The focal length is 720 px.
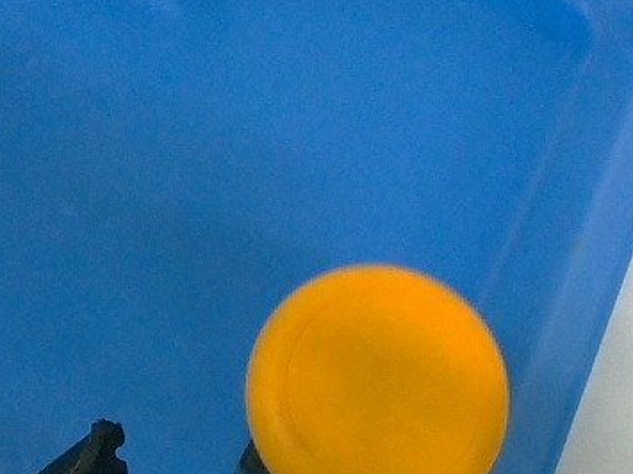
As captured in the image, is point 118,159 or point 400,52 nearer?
point 118,159

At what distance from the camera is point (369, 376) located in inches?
3.94

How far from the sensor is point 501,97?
0.698 ft

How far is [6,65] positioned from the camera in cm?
20.0

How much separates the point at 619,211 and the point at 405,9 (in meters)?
0.093

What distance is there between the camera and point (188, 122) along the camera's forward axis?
198 mm

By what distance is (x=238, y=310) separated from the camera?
0.179 meters

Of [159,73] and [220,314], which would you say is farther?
[159,73]

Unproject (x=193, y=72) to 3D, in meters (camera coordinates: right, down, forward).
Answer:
(-0.034, -0.045, 0.205)

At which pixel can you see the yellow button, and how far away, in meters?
[377, 396], 0.099 meters

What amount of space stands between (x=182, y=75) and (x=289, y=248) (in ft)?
0.192

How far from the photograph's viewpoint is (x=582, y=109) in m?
0.206

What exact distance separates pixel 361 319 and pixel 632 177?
10.3 cm

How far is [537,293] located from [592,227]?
0.067 ft

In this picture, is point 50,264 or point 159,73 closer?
point 50,264

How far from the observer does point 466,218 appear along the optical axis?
0.196m

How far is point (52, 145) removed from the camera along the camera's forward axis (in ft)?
0.629

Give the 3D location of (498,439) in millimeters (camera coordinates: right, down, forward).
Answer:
(26, 29, 100)
